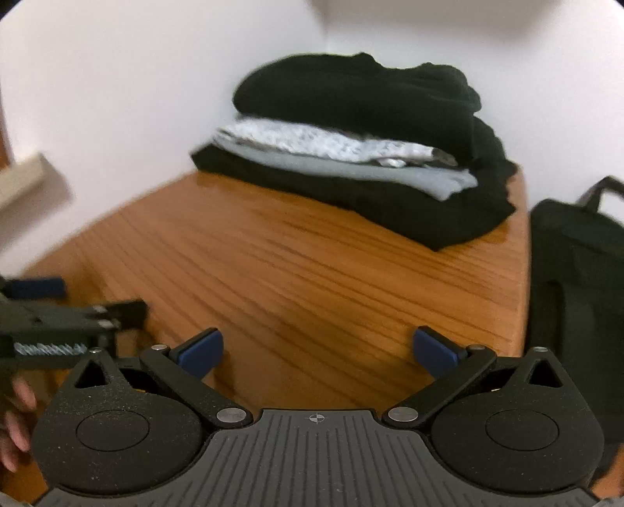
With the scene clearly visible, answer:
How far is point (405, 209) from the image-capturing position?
25.2 cm

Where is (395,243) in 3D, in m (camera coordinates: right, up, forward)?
(0.066, 0.019, 0.233)

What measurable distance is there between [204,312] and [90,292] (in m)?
0.115

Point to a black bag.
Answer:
[577,292]

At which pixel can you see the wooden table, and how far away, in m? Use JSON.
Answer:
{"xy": [293, 273], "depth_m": 0.203}

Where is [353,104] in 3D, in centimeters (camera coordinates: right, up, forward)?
(4.6, 18.6, 29.8)

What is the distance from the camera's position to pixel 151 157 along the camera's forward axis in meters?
0.333

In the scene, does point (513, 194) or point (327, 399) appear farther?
point (513, 194)

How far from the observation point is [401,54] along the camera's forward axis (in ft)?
1.404

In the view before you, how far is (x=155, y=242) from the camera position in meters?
0.237

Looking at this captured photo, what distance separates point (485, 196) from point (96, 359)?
1.129ft

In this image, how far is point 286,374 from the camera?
14.1 cm

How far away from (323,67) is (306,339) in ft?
1.237

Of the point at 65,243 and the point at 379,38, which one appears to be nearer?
the point at 65,243

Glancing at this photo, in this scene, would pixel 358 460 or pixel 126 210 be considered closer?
pixel 358 460

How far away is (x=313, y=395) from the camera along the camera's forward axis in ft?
0.430

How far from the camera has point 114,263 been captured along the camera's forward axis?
213 millimetres

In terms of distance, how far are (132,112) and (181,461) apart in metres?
0.391

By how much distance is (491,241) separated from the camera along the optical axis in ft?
0.775
